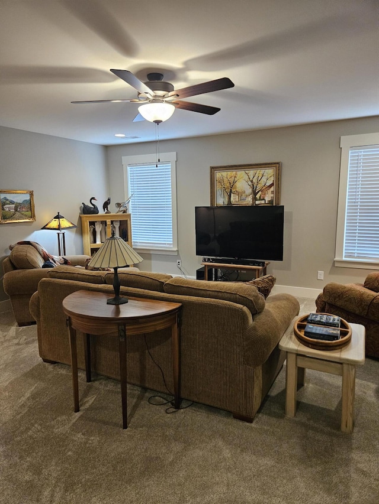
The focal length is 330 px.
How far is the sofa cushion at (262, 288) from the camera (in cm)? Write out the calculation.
Opposite edges: (246, 282), (266, 298)
Real size ≈ 19.3 cm
Apparent size = √((266 - 246)² + (298 - 282)²) = 26 px
Distance from the camera = focal length · real size / apparent size = 330 · 19.3 / 26 = 245.0 cm
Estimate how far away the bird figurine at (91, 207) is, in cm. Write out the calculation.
Opposite edges: (92, 197), (92, 214)
Real size ≈ 30.3 cm
Apparent size = 214 - 197 = 17 px
Distance from the camera = focal length · real size / apparent size = 330 · 30.3 / 17 = 588.2 cm
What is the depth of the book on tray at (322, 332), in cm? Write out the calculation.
Opposite edges: (304, 330), (340, 336)
Real size ≈ 23.6 cm
Apparent size = √((340 - 304)² + (336 - 330)²) = 36 px
Distance from the camera = focal length · real size / apparent size = 330 · 23.6 / 36 = 216.3 cm
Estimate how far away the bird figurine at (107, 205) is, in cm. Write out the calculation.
Opposite edges: (108, 197), (107, 213)
Real size ≈ 27.8 cm
Apparent size = √((108 - 107)² + (213 - 197)²) = 16 px
Distance from the camera = focal length · real size / apparent size = 330 · 27.8 / 16 = 573.4 cm
